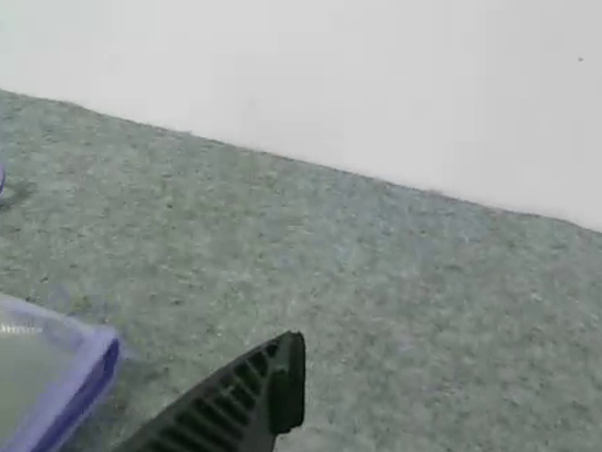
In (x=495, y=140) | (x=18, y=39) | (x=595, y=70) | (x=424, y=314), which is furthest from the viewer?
(x=18, y=39)

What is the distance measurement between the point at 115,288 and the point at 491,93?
0.967ft

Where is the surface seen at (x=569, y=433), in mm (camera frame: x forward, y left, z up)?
(311, -140, -108)

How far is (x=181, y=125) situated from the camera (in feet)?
1.750

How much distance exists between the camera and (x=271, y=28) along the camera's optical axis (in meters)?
0.470

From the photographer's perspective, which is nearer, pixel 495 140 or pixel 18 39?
pixel 495 140

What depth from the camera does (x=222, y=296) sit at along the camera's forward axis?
0.373 meters

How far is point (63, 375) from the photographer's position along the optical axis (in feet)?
0.926

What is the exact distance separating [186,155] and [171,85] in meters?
0.061

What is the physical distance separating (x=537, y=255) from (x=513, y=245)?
1.8 centimetres

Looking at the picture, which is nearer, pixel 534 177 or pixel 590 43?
pixel 590 43

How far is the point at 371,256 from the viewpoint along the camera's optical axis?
0.418 metres

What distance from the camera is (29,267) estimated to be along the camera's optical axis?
0.379 m

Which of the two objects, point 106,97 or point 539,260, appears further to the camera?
point 106,97

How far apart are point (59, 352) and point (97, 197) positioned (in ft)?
0.473

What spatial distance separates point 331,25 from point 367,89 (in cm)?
5.4

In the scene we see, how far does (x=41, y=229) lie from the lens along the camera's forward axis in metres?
0.409

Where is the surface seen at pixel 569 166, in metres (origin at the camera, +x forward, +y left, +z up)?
(0.464, -0.208, 0.046)

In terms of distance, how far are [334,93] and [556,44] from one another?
167 mm

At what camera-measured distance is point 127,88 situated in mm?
528

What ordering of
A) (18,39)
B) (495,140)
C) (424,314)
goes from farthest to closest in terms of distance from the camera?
1. (18,39)
2. (495,140)
3. (424,314)

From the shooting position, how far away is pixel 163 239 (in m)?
0.414

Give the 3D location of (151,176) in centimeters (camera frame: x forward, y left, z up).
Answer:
(47.5, 11.1, 3.7)
